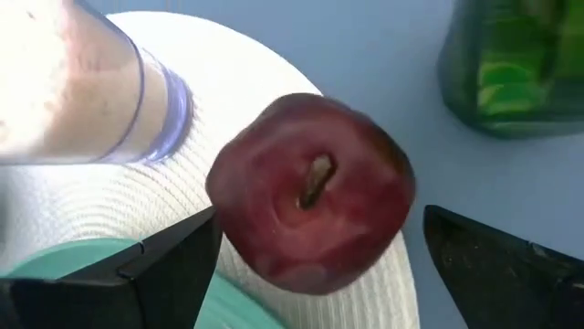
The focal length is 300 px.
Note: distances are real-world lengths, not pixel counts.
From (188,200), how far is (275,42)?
102mm

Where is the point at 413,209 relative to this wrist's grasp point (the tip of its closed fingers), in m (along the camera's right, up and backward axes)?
(0.048, -0.002, -0.031)

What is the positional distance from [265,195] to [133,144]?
3.70 inches

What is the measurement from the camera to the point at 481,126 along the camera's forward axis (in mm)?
127

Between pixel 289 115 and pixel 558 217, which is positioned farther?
pixel 558 217

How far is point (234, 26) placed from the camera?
170mm

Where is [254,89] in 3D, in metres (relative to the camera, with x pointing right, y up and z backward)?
(-0.021, 0.043, -0.162)

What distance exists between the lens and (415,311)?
0.13 metres

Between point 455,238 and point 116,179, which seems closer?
point 455,238

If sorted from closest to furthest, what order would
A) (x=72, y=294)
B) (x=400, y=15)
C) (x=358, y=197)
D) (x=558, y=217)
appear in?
(x=72, y=294) < (x=358, y=197) < (x=558, y=217) < (x=400, y=15)

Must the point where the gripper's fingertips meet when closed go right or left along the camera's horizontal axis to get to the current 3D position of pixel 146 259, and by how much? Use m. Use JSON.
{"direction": "left", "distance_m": 0.043}

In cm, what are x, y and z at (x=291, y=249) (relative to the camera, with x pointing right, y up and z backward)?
(0.0, -2.1, -7.2)

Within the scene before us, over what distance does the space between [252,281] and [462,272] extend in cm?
10.4

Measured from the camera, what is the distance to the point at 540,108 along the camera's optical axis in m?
0.10

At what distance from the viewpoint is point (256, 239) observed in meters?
0.08

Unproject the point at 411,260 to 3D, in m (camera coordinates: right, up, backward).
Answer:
(0.057, -0.045, -0.139)

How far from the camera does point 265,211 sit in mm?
75

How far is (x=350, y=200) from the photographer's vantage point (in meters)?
0.07

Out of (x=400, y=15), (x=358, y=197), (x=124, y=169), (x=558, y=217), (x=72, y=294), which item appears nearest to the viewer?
(x=72, y=294)

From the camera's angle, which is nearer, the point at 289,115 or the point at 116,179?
the point at 289,115

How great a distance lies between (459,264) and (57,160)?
0.15 m

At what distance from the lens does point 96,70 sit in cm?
10.5

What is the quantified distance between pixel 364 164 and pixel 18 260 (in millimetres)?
250

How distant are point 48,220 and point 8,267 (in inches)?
1.81

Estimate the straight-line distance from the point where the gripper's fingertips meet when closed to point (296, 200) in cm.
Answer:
3.8

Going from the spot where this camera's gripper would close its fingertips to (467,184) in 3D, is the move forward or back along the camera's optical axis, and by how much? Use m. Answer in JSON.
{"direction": "forward", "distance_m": 0.025}

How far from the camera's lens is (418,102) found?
142 mm
